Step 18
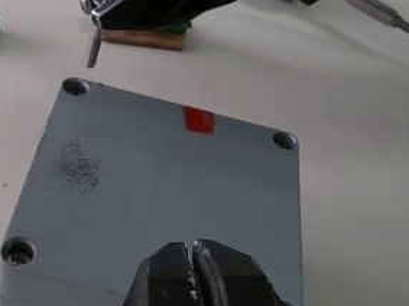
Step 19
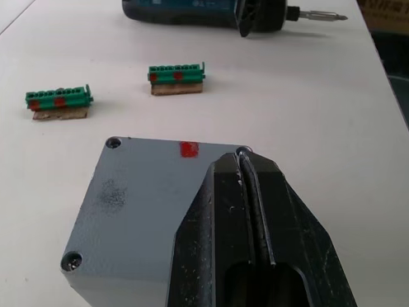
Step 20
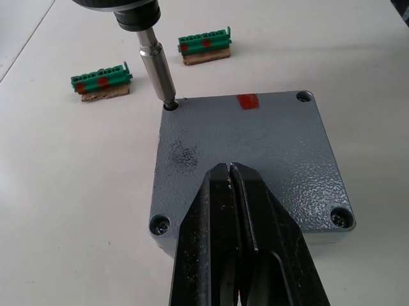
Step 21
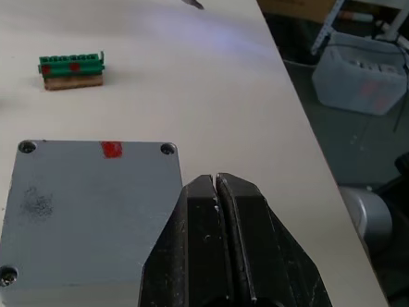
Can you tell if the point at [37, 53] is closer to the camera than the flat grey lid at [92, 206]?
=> No.
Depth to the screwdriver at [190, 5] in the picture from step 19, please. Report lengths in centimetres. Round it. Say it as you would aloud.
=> Thirty-three centimetres.
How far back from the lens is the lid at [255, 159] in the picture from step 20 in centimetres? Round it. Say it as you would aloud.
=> Eleven centimetres.
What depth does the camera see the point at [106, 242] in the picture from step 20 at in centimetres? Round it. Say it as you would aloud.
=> Fifteen centimetres.
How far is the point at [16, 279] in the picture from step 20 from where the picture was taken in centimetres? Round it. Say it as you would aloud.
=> Fifteen centimetres.
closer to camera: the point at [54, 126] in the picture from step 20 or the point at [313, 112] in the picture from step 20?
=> The point at [313, 112] in the picture from step 20.
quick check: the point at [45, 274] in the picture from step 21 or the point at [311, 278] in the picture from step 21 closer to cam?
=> The point at [311, 278] in the picture from step 21.
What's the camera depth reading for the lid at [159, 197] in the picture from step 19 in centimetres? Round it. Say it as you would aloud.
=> Fifteen centimetres.
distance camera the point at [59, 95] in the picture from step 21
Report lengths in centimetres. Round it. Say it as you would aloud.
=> Twenty-seven centimetres.
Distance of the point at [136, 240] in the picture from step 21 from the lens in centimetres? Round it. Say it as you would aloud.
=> Fifteen centimetres.
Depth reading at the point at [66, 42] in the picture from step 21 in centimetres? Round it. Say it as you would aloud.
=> Thirty-one centimetres.
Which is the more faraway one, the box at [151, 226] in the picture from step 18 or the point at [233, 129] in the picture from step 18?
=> The point at [233, 129] in the picture from step 18.
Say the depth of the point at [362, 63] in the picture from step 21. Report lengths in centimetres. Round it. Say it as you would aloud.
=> One hundred thirty-nine centimetres.
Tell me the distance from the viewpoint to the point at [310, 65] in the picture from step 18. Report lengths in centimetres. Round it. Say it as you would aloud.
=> Thirty-two centimetres.
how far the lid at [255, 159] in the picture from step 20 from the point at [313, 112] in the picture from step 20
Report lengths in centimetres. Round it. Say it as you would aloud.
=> Four centimetres.
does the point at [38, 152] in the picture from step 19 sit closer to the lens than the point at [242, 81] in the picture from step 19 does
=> Yes.
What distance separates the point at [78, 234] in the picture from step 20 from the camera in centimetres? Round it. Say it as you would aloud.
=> Sixteen centimetres.
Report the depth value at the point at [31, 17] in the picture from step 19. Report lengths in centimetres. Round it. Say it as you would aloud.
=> Thirty-six centimetres.
